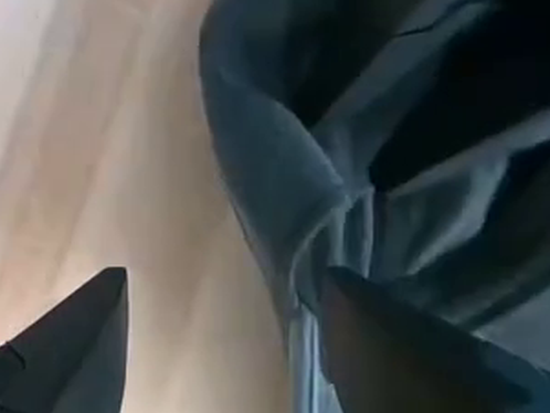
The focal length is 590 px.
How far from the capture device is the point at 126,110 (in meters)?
0.163

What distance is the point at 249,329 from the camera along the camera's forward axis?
19.2 cm

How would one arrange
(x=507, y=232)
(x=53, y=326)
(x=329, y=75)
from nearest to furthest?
(x=53, y=326)
(x=329, y=75)
(x=507, y=232)

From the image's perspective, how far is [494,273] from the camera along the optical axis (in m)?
0.201

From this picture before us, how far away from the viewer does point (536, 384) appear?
0.070 meters

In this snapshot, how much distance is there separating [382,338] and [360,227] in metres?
0.098

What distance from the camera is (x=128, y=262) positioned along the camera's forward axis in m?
0.169

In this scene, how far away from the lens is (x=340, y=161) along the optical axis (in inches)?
6.72

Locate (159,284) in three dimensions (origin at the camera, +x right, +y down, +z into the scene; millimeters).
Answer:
(-35, 23, 175)

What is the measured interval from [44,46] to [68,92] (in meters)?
0.013

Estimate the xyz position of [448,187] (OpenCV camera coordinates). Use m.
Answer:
(0.051, -0.006, 0.190)

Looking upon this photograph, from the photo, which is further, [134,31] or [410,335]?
[134,31]

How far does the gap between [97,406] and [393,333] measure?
0.040m

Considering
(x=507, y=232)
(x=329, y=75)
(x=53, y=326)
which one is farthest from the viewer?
(x=507, y=232)

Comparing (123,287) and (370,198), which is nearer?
(123,287)

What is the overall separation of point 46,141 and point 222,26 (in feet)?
0.186

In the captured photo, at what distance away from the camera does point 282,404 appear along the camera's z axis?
0.661ft

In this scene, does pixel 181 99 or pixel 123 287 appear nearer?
pixel 123 287

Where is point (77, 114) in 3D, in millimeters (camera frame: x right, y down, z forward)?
(-54, -25, 157)

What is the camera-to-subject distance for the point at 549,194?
200 millimetres

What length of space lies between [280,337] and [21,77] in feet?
0.372

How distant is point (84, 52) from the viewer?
0.509 feet

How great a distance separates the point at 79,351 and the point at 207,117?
9.9 cm
